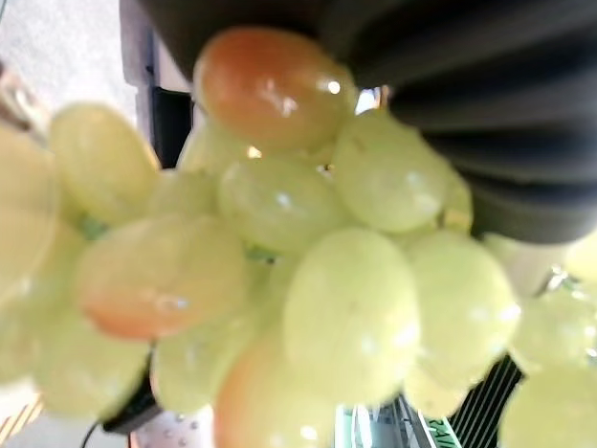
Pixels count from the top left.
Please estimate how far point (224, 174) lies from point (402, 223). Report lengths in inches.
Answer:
2.0 in.
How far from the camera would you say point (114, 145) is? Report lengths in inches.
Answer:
3.5 in.
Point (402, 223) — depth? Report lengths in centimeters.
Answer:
7.6 cm.
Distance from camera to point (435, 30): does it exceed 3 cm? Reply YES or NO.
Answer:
YES.
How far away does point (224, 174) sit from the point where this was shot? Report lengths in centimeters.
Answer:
8.8 cm.
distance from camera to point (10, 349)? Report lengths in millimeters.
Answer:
103 mm.
